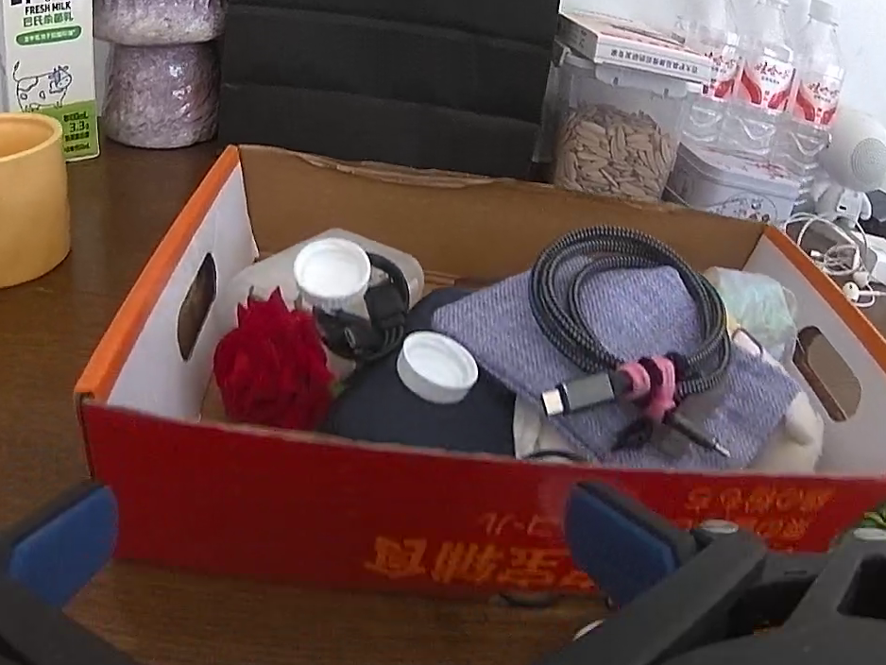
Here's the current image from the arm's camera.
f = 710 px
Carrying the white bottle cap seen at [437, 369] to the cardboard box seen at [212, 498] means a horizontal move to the left in the frame.
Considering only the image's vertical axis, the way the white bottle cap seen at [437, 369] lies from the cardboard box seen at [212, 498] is up.
